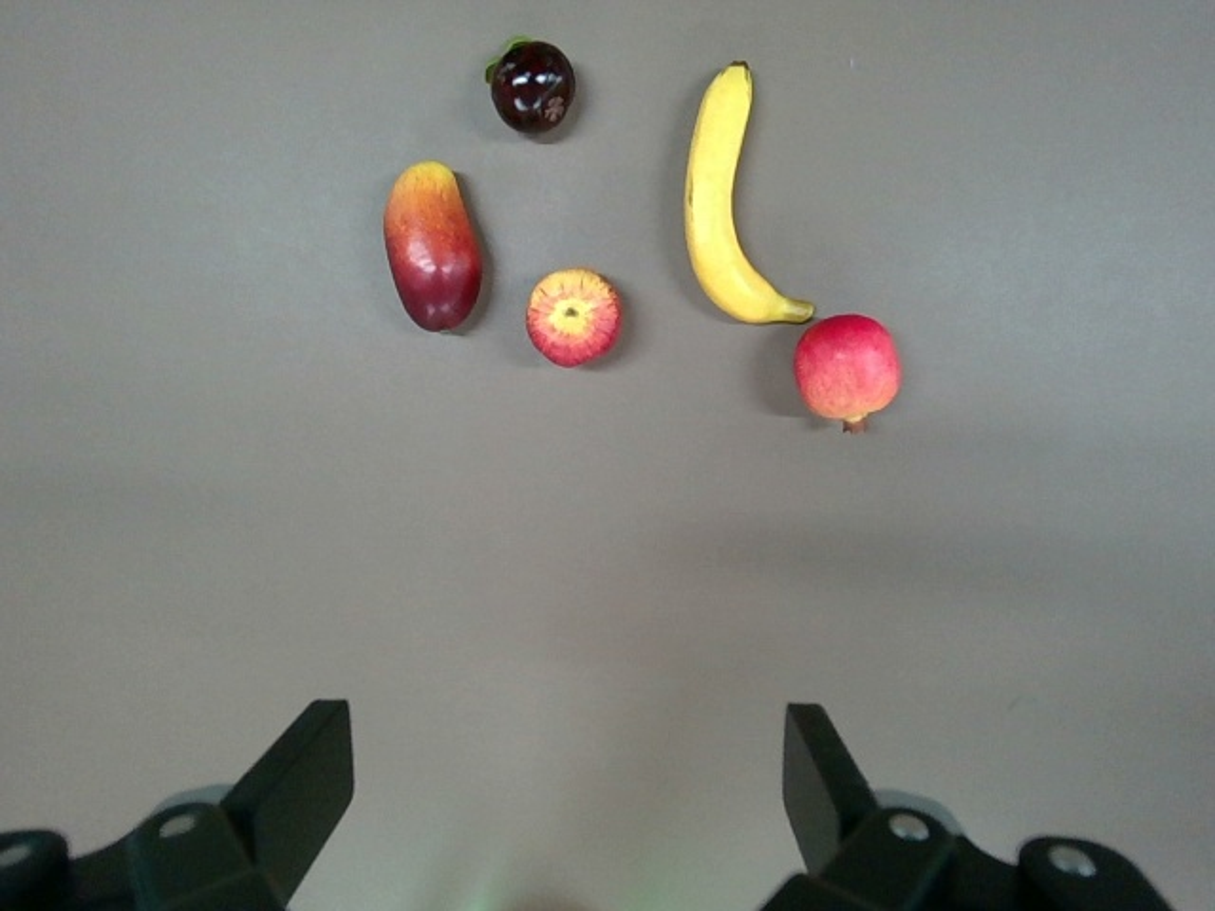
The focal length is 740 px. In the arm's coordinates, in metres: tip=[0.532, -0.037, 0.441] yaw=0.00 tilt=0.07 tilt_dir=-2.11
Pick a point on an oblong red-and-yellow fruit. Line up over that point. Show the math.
Oblong red-and-yellow fruit: pixel (431, 245)
Spot straight below the gripper: (622, 457)
Gap right in the picture: about -0.132 m
Gap up in the picture: about 0.164 m
Picture right, in the arm's axes = (cos(yaw), sin(yaw)) = (cos(0.00), sin(0.00)) = (1.000, 0.000)
Picture up, in the arm's axes = (-sin(yaw), cos(yaw)) = (0.000, 1.000)
Move = gap right * picture right + gap up * picture up = -0.132 * (1.000, 0.000) + 0.164 * (0.000, 1.000) = (-0.132, 0.164) m
New position = tip + move = (0.532, -0.037) + (-0.132, 0.164) = (0.400, 0.127) m
Length of the move = sqrt((-0.132)^2 + 0.164^2) = 0.211 m
Lined up before moving (within 0.02 m)? 0.211 >= 0.02, so no
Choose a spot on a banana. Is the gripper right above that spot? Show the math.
Banana: pixel (728, 276)
Spot straight below the gripper: (622, 457)
Gap right in the picture: about 0.081 m
Gap up in the picture: about 0.139 m
Picture right, in the arm's axes = (cos(yaw), sin(yaw)) = (cos(0.00), sin(0.00)) = (1.000, 0.000)
Picture up, in the arm's axes = (-sin(yaw), cos(yaw)) = (0.000, 1.000)
Move = gap right * picture right + gap up * picture up = 0.081 * (1.000, 0.000) + 0.139 * (0.000, 1.000) = (0.081, 0.139) m
New position = tip + move = (0.532, -0.037) + (0.081, 0.139) = (0.613, 0.102) m
Length of the move = sqrt(0.081^2 + 0.139^2) = 0.161 m
Lined up (within 0.02 m)? 0.161 >= 0.02, so no
